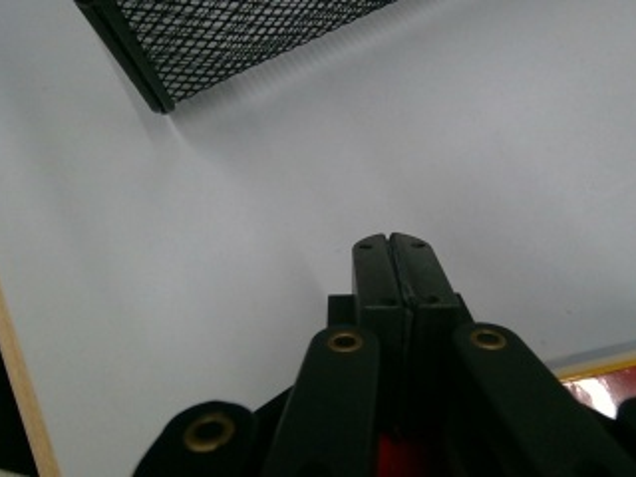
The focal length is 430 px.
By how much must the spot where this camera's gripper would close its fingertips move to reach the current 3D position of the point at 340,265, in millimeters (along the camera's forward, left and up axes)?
(34, 10, -3)

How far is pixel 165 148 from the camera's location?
0.164m

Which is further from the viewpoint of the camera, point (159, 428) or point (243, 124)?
point (243, 124)

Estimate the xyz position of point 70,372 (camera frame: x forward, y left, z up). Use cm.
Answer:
(14.0, 7.7, -4.2)

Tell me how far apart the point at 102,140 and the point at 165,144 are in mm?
24

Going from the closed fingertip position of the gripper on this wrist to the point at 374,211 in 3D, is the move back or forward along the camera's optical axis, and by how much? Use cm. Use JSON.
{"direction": "forward", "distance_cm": 3.9}

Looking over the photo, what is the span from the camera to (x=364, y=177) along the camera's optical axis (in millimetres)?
155

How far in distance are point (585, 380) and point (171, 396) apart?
0.120 metres

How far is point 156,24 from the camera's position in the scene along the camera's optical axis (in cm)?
12.6

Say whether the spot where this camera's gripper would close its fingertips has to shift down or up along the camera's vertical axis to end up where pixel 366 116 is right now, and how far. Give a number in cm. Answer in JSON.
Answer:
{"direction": "up", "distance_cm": 5.3}

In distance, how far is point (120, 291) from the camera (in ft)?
0.485

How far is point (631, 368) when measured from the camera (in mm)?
112

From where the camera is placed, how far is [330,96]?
16.6 cm

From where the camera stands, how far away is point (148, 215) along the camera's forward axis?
0.511ft

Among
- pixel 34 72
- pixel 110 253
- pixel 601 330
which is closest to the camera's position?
pixel 601 330

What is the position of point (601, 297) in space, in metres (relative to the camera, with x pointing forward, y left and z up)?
(0.135, -0.094, -0.019)

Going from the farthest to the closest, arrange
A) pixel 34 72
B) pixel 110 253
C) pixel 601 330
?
pixel 34 72, pixel 110 253, pixel 601 330

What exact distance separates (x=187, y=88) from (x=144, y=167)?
0.033m

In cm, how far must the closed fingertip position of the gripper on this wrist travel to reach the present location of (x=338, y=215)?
4.3

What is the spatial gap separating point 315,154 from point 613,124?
113 millimetres

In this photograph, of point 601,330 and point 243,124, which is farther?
point 243,124

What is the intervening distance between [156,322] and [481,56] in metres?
0.157

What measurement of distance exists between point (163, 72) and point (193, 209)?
0.149 feet

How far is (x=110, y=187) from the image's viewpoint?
160 millimetres

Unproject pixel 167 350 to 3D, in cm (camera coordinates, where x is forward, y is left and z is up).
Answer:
(14.1, 4.7, -3.6)

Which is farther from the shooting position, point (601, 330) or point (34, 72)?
point (34, 72)

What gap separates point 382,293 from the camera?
0.080 metres
